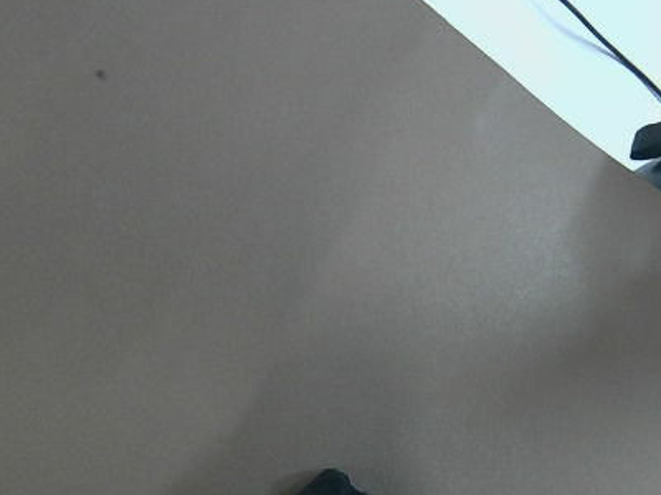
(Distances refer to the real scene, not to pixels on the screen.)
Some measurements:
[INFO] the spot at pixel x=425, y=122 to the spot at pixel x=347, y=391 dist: 0.11 metres
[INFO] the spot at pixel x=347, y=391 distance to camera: 0.27 metres
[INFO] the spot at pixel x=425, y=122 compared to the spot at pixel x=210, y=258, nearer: The spot at pixel x=210, y=258
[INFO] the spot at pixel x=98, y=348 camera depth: 0.25 metres
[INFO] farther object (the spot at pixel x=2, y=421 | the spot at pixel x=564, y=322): The spot at pixel x=564, y=322
